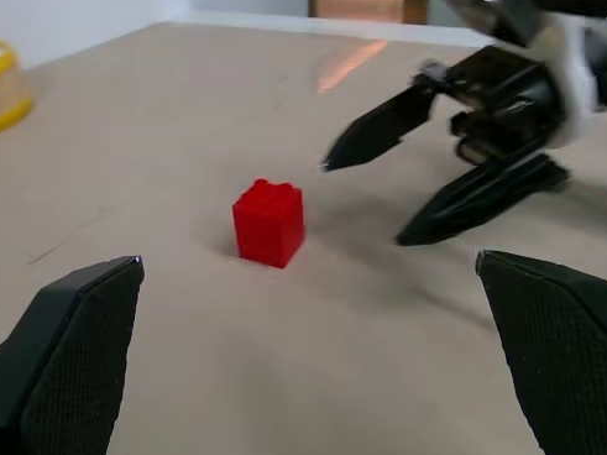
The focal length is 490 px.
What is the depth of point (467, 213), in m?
0.229
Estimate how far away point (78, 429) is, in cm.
6.9
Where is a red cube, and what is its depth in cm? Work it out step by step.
Position in the image: (270, 213)
Opposite edges: (269, 182), (269, 265)
Size in the image = 265 − 182 = 83 px
Real size ≈ 4.7 cm
Distance = focal length × real size / size in the image = 490 × 4.7 / 83 = 27.7 cm
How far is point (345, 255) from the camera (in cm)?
28.7
